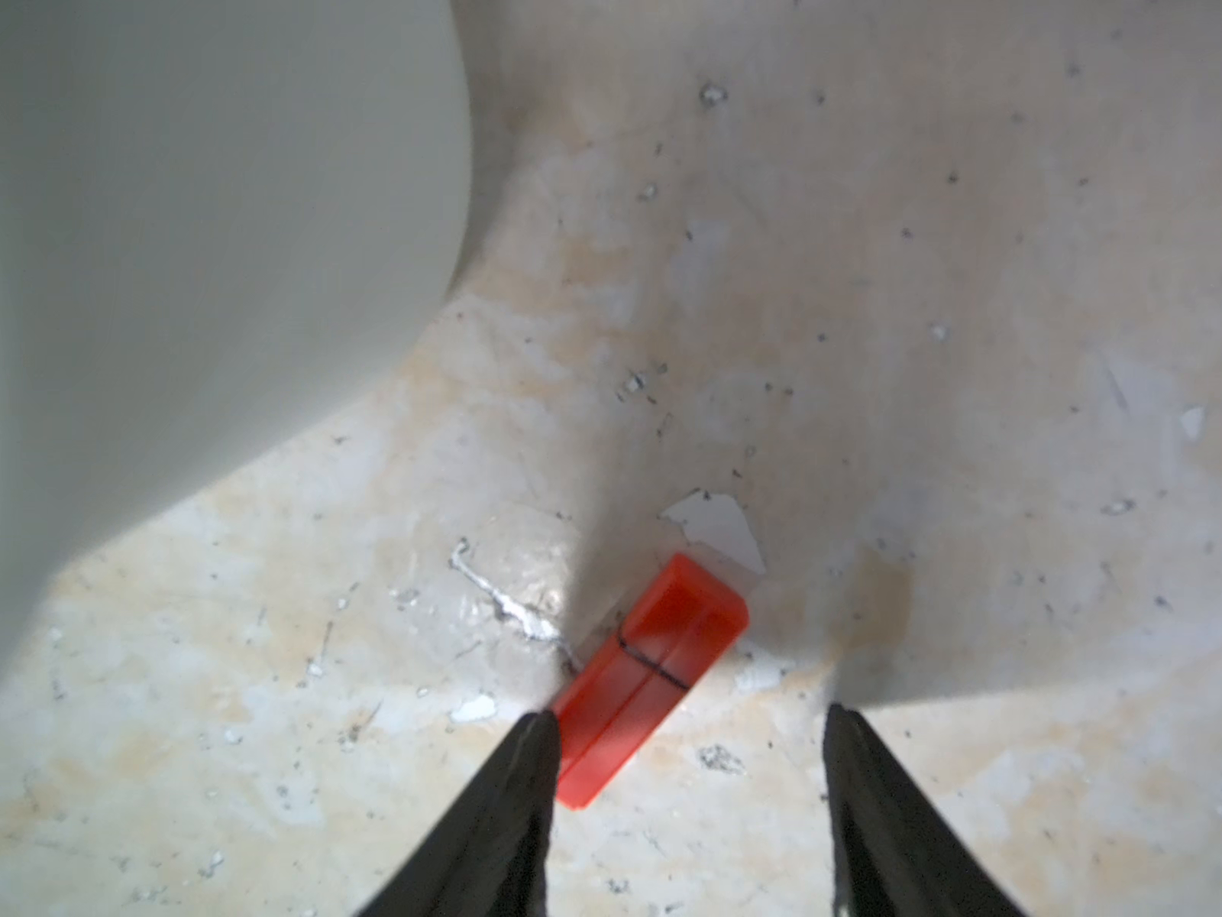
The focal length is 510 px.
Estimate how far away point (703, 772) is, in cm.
11.0
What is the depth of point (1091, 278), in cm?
7.7
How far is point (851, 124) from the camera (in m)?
0.07
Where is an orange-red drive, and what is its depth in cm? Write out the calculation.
Location: (686, 622)
Opposite edges: (596, 654), (668, 713)
Apparent span = √((668 − 596)² + (713 − 654)²) = 93 px
Physical span ≈ 1.7 cm
Depth = focal length × physical span / apparent span = 510 × 1.7 / 93 = 9.3 cm
